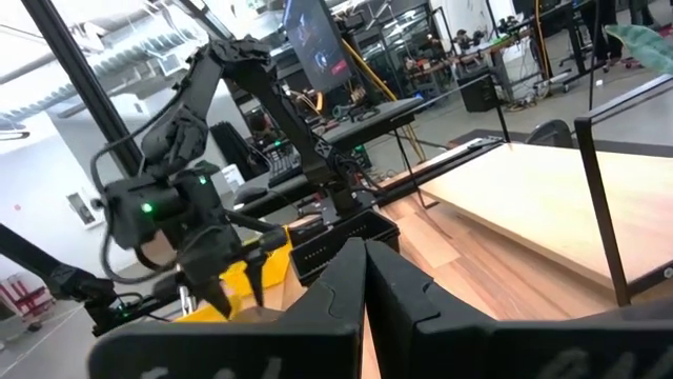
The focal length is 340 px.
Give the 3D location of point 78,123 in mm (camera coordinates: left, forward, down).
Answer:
(3286, 4328, -875)

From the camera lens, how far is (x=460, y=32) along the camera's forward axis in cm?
383.5

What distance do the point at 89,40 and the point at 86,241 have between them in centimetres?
244.6

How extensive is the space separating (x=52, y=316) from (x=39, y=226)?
3.657 ft

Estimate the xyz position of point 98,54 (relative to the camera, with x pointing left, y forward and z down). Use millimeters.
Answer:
(2691, 3844, -1570)

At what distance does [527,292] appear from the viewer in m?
0.348

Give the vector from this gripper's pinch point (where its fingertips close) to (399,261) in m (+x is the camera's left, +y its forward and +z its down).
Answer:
(-0.006, -0.024, -0.001)

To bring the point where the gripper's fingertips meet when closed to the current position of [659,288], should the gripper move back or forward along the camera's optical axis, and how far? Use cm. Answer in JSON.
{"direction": "forward", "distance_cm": 15.1}

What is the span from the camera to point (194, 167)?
1.461ft

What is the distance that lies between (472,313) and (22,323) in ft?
18.428

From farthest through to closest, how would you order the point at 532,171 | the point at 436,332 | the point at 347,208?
the point at 347,208 → the point at 532,171 → the point at 436,332

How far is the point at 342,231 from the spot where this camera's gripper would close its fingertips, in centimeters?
46.0

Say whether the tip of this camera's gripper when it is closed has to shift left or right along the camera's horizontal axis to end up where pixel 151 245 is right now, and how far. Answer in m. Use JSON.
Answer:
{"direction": "left", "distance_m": 0.225}

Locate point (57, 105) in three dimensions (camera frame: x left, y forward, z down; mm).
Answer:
(3417, 4157, -1061)

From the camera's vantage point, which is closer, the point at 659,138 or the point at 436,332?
the point at 436,332

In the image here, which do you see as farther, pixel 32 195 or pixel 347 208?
pixel 32 195

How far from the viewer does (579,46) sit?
3.412 m

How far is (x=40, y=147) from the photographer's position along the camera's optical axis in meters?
4.120

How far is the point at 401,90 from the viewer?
415.6 centimetres

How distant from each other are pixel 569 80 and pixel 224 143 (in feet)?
12.616

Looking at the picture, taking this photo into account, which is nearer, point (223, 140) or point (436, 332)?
point (436, 332)

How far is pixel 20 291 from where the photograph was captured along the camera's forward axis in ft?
13.191

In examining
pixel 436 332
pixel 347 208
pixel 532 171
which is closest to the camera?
pixel 436 332

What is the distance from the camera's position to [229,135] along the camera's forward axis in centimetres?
412.2

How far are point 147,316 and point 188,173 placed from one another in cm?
55.0

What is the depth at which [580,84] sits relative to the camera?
11.268 feet

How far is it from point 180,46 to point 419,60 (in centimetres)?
288.4
